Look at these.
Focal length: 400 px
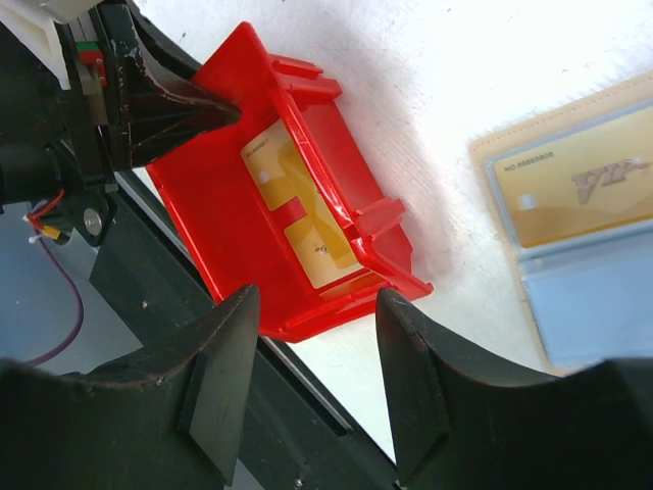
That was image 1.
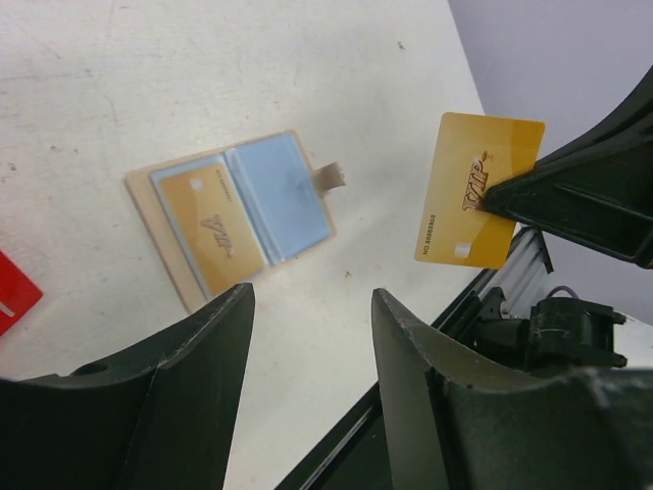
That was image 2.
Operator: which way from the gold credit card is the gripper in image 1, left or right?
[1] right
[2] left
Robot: [2] left
